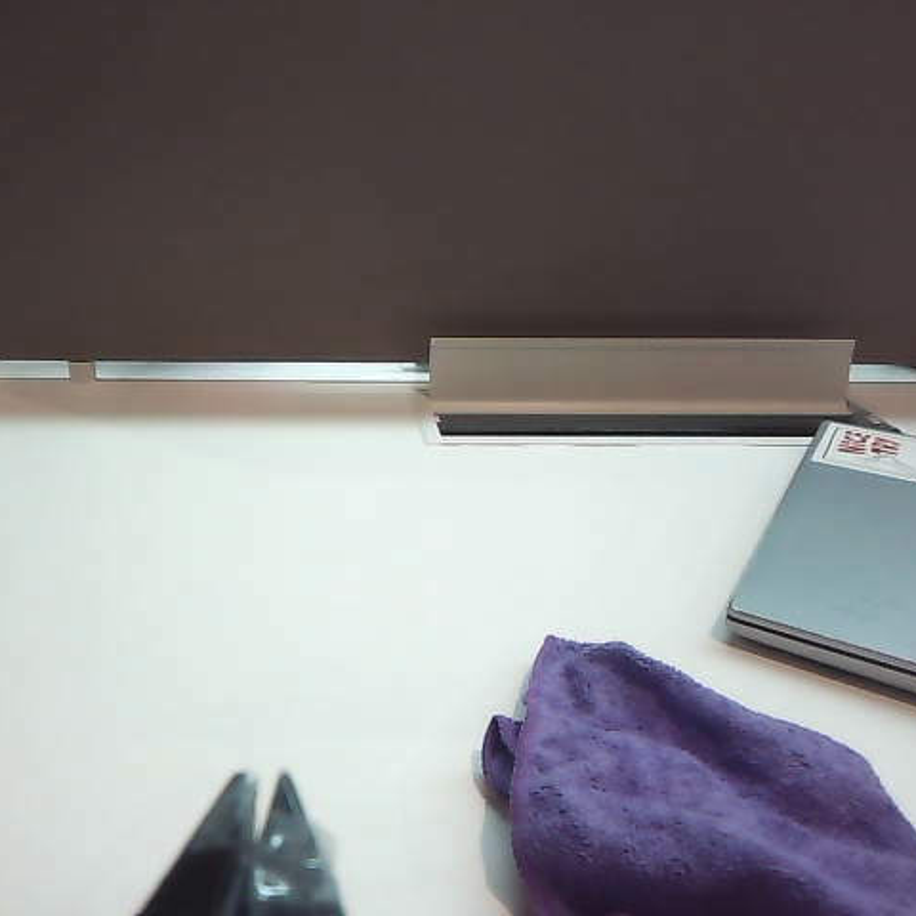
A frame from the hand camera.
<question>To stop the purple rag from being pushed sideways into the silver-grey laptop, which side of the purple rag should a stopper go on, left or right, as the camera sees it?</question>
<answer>right</answer>
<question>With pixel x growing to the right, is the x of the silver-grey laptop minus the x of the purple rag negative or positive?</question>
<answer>positive</answer>
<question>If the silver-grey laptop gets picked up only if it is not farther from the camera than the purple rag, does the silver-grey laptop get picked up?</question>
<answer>no</answer>
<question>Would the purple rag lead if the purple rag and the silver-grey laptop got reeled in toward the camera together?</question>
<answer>yes</answer>
